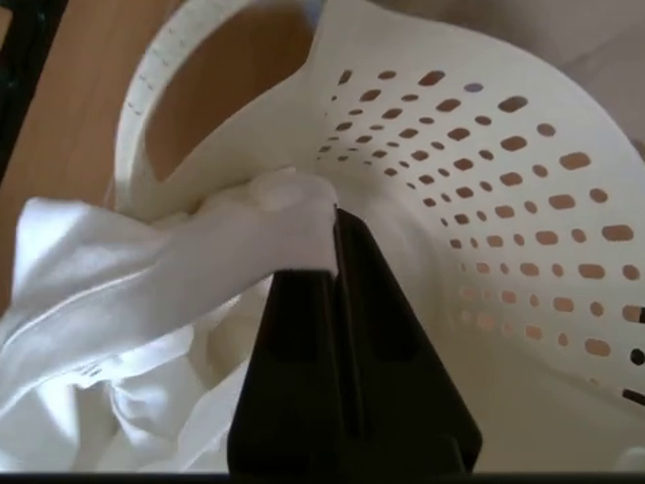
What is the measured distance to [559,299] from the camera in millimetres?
430

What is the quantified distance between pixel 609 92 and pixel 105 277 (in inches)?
27.29

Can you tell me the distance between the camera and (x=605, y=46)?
0.54 metres

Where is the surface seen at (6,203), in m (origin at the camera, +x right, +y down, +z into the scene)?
(-0.368, -0.045, 0.482)

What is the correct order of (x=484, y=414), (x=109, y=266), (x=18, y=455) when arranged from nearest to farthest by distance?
(x=109, y=266), (x=18, y=455), (x=484, y=414)

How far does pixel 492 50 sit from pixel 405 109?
0.09m

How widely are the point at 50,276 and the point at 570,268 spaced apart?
0.42 m

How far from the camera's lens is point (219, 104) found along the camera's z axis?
0.56 metres

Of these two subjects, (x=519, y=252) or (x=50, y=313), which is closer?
(x=50, y=313)

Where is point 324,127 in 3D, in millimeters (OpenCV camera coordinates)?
(1, -98, 377)

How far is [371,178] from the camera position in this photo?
518mm

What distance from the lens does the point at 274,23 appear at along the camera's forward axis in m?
0.58

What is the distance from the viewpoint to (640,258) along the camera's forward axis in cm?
35.7

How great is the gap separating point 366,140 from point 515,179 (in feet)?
0.46

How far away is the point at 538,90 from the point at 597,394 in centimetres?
25.7

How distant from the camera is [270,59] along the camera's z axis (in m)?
0.58

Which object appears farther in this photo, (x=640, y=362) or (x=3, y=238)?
(x=3, y=238)

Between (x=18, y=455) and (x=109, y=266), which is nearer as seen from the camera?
(x=109, y=266)

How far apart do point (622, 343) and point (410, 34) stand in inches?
11.95

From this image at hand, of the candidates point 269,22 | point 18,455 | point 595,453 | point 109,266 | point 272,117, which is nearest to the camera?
point 109,266

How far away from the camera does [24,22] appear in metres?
0.47

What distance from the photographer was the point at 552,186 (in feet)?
1.25

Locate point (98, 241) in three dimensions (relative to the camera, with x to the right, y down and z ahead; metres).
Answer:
(-0.091, 0.000, 0.171)
